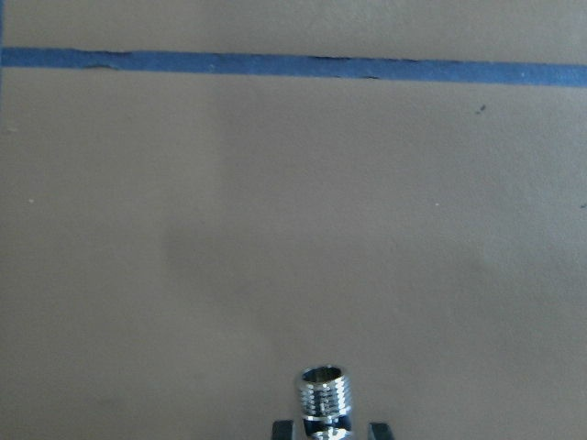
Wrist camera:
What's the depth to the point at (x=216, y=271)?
Depth: 20.5 cm.
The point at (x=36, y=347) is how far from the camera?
It's roughly 21.1 cm from the lens.
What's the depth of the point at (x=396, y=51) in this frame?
Estimated at 19.9 cm.
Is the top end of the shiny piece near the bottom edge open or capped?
Open
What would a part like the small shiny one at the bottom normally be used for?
Connecting pipes or hoses
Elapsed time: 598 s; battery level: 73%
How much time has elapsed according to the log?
The elapsed time is 598 s.
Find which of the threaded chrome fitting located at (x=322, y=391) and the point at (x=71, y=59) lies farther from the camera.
The more distant is the point at (x=71, y=59).
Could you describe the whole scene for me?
A plain brownish-grey surface fills most of the view, with a strip of blue tape running across it near the top. At the bottom, a shiny threaded metal fitting sits between two dark gripper tips. The surface has a few small specks but is otherwise bare.
